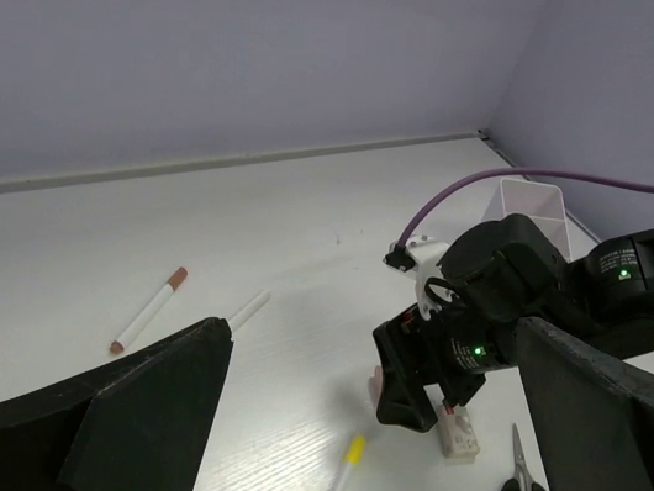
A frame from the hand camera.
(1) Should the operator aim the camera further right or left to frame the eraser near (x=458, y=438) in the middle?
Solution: right
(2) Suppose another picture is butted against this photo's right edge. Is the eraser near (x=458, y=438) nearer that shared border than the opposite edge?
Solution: yes
